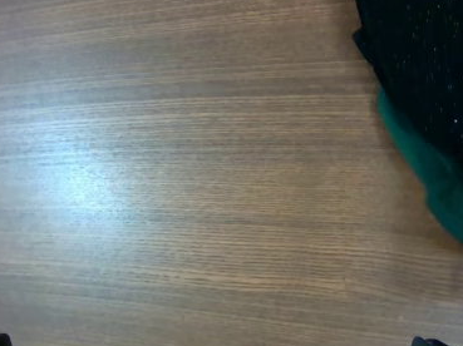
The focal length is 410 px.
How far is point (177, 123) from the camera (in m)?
0.332
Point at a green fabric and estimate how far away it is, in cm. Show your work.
Position in the image: (459, 207)
Endpoints: (426, 198), (460, 171)
Apparent size = sqrt((460 - 426)^2 + (198 - 171)^2) = 43 px
Physical size: about 2.7 cm
Depth = focal length * physical size / apparent size = 410 * 2.7 / 43 = 25.7 cm
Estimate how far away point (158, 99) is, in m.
0.336
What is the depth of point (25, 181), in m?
0.368
